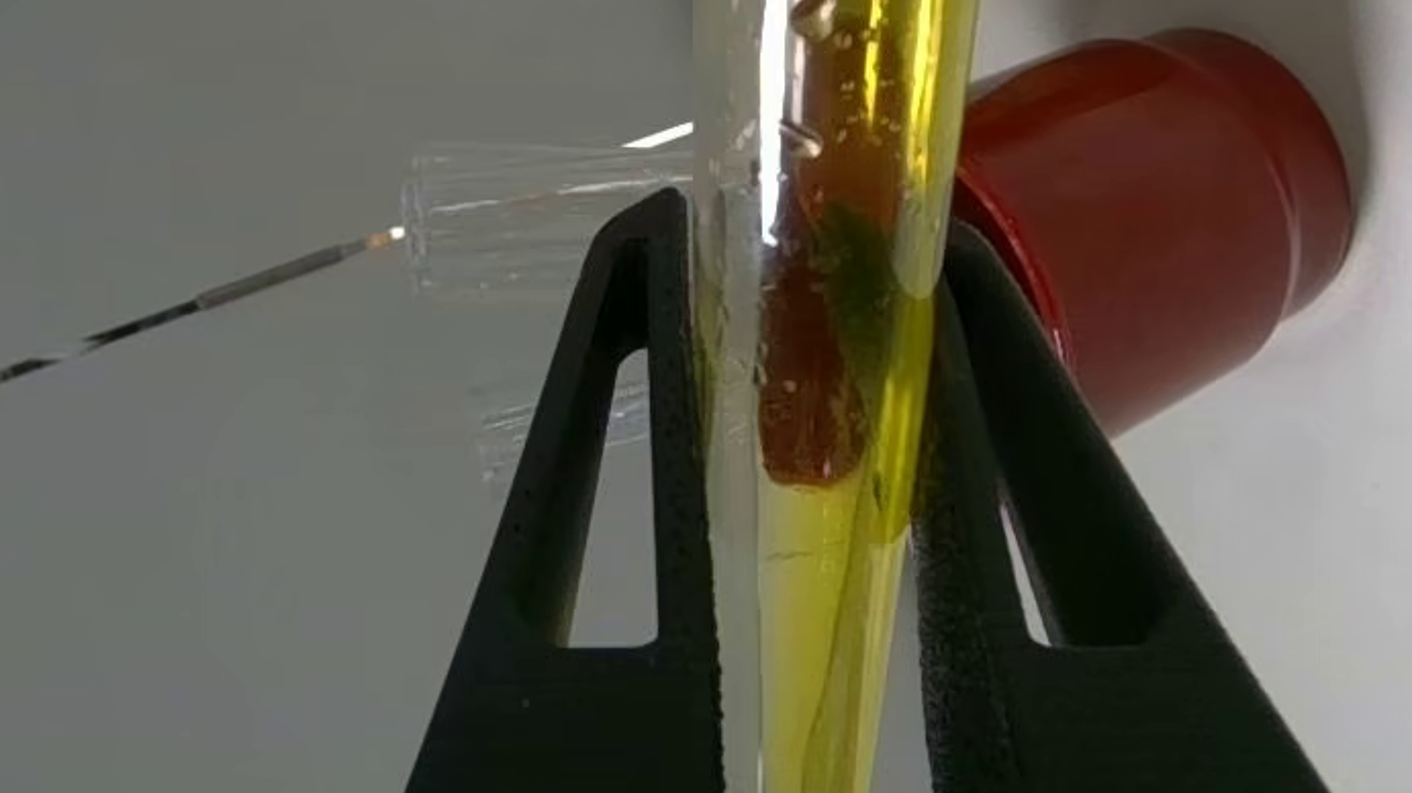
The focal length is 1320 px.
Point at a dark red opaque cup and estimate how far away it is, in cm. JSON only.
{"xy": [1151, 168], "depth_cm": 24.8}
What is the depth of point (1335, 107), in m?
0.27
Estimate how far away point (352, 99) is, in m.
0.41
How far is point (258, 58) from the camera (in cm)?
39.6
